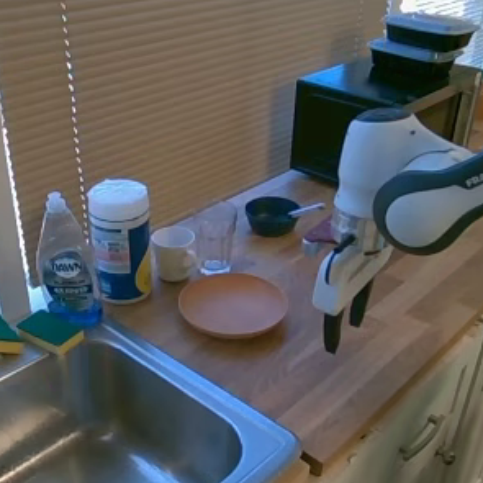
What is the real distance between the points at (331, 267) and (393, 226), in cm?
12.4
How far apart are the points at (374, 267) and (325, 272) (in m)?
0.137
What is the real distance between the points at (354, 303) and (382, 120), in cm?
32.0
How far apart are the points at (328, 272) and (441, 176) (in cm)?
19.7
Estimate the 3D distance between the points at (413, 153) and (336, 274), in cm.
17.8
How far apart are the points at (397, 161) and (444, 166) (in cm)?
6.8
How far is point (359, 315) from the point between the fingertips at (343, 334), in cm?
4.4
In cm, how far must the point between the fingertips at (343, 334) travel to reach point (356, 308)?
4.8
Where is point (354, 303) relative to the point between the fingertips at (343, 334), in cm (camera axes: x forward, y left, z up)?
1.3, -2.1, 4.7
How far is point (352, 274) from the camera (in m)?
0.895
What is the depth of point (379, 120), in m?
0.809
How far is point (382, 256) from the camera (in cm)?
97.0
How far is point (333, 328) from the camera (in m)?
0.943
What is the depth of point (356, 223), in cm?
86.6
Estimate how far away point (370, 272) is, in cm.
95.0
